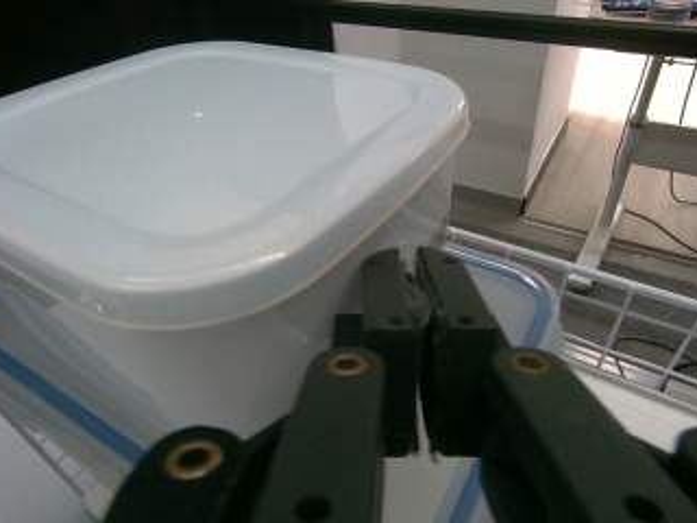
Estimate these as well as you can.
Given point (591, 249) and the blue-rimmed lid at (5, 351), the farther one from the lens is point (591, 249).
The vector from point (591, 249) to the blue-rimmed lid at (5, 351) has a length of 1.601 meters.
Point (499, 412) appears at a camera distance of 0.065 meters.
From the viewpoint of this photo, point (275, 293) is 0.076 meters away.
Measured from the camera, point (399, 314) is 0.080 meters away.
Of the two, point (600, 79) and point (643, 151), the one nearest the camera is point (643, 151).
The depth of point (528, 219) is 1.676 meters.
From point (499, 412) to point (399, 314) it is 0.023 meters.
